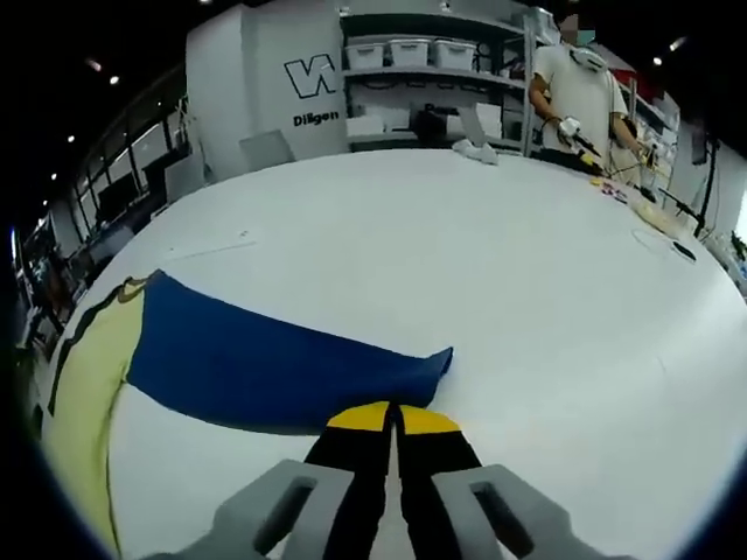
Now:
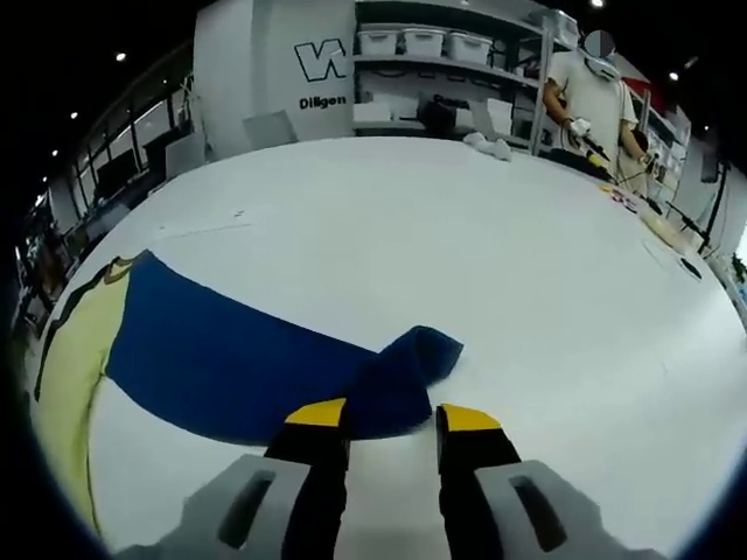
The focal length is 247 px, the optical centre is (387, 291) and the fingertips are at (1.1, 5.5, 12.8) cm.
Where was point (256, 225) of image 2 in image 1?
[261, 243]
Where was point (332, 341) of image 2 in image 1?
[351, 343]
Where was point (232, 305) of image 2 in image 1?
[248, 315]
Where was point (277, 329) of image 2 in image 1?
[294, 335]
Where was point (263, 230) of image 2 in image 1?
[268, 246]
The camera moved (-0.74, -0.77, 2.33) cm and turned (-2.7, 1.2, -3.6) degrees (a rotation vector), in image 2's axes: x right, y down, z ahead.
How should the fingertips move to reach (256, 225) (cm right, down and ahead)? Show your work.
In image 1: (261, 243)
Lens distortion: too large to triangulate
Depth by eye ~ 26.6 cm
Right of the camera ~ -16.2 cm
Down from the camera ~ -8.2 cm
From the fingertips = (right, down, depth) - fingertips = (-16.2, -8.2, 26.6) - (1.1, 5.5, 12.8) = (-17.3, -13.7, 13.8) cm
If I closed now, would that point be between the fingertips? no
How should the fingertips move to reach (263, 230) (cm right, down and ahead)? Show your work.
In image 1: (268, 246)
Lens distortion: too large to triangulate
Depth by eye ~ 25.5 cm
Right of the camera ~ -14.4 cm
Down from the camera ~ -7.2 cm
From the fingertips = (right, down, depth) - fingertips = (-14.4, -7.2, 25.5) - (1.1, 5.5, 12.8) = (-15.5, -12.7, 12.7) cm
If I closed now, would that point be between the fingertips? no
